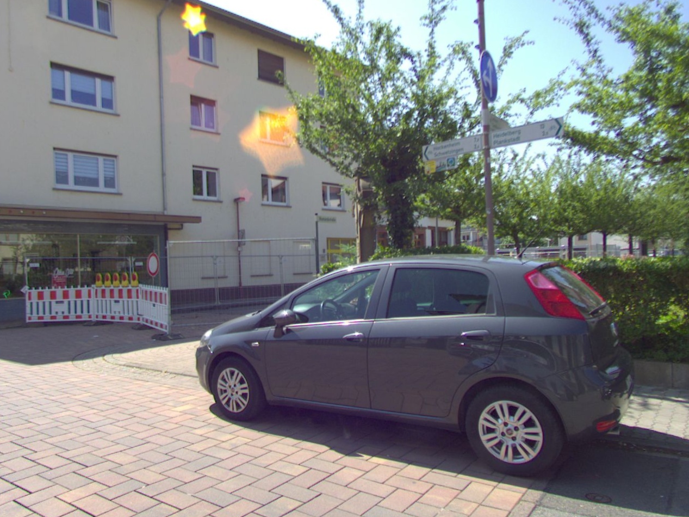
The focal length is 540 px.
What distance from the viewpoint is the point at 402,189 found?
8508 mm

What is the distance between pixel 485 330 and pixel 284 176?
22743 millimetres

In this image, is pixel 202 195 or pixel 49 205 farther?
pixel 202 195

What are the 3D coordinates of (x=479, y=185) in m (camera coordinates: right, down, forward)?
(3.50, -1.85, 14.81)

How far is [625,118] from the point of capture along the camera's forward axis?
627 cm

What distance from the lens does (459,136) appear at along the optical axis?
6914 millimetres

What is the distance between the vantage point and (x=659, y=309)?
5.96 meters

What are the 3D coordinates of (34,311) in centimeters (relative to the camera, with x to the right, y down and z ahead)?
(-1015, 168, 1668)

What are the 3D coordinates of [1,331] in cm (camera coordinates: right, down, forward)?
(-932, 192, 1373)

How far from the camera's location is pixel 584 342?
366 centimetres

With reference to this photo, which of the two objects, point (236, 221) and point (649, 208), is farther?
point (649, 208)

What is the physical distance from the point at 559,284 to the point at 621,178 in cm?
2229

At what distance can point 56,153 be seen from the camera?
17570 millimetres

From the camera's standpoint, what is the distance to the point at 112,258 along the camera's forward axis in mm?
23607

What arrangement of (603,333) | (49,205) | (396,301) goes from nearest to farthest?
(603,333), (396,301), (49,205)

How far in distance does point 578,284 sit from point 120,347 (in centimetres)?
894

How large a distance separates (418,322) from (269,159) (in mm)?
22034

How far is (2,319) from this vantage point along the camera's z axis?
15.9m

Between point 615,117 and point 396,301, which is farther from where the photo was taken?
point 615,117

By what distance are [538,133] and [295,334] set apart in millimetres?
3722

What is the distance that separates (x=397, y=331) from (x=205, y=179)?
1970cm

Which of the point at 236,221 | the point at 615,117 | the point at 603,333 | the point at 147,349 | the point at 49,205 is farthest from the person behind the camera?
the point at 236,221

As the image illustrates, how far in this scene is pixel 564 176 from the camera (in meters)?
21.2
